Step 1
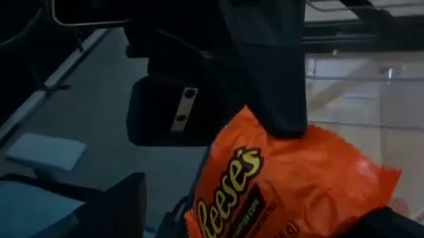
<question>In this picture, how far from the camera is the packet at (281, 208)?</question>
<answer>Somewhere near 8.1 cm.</answer>
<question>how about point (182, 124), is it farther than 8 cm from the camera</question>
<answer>Yes</answer>
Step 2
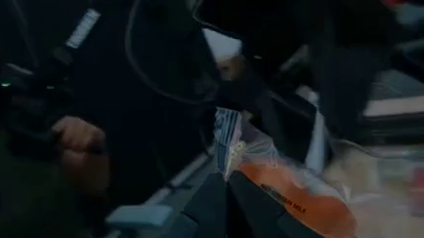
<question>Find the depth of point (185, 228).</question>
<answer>I'd say 6.5 cm.</answer>
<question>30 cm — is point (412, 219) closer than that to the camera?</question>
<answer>No</answer>
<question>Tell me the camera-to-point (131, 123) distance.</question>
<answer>About 245.8 cm.</answer>
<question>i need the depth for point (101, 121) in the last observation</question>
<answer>The camera is 226.3 cm from point (101, 121) in the last observation.</answer>
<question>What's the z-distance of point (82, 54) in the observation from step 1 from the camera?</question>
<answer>Approximately 267.6 cm.</answer>
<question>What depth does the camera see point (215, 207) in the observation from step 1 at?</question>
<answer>It's roughly 10.0 cm from the lens.</answer>
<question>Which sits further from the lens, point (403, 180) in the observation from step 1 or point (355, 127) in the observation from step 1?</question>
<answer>The more distant is point (355, 127) in the observation from step 1.</answer>
